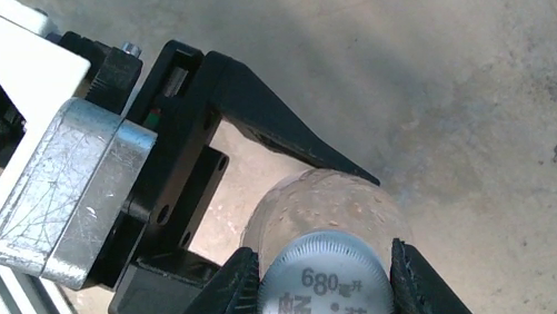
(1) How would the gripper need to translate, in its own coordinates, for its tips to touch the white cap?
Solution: 0.0 cm left, 0.0 cm down and 0.8 cm back
